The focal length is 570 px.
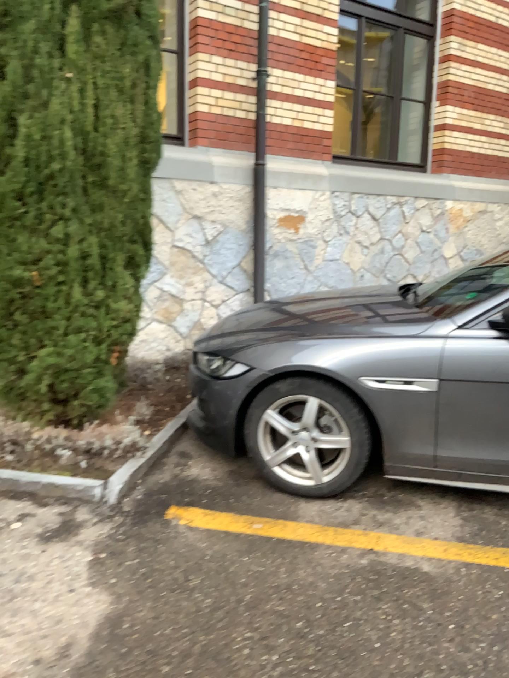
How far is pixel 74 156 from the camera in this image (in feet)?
9.48

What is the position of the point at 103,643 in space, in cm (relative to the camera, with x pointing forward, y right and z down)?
(188, -50, 103)

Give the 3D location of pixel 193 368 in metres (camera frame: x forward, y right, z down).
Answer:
(3.06, -0.32, 0.20)

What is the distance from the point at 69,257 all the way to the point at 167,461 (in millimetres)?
1254

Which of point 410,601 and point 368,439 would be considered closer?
point 410,601

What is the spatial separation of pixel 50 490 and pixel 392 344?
1805 millimetres

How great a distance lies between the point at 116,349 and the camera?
3.37m

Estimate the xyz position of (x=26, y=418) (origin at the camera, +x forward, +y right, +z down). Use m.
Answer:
(3.15, -1.26, 0.48)

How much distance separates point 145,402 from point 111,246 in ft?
3.57

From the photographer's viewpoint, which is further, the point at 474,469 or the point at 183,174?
the point at 183,174

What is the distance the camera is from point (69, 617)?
2.00 m

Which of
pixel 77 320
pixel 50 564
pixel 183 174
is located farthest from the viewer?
pixel 183 174

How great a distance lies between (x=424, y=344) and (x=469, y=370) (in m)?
0.23

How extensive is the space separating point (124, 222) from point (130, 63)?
0.83 meters

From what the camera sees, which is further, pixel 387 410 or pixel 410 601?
pixel 387 410

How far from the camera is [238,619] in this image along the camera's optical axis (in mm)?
1995

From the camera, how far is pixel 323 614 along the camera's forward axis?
2.03 metres

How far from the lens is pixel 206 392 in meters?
2.99

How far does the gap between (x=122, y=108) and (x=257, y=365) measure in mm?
1528

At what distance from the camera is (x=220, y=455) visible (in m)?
3.29

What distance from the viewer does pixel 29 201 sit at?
285 centimetres

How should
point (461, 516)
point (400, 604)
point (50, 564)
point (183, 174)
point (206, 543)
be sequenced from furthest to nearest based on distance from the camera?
point (183, 174) > point (461, 516) > point (206, 543) > point (50, 564) > point (400, 604)

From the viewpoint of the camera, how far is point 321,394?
275cm
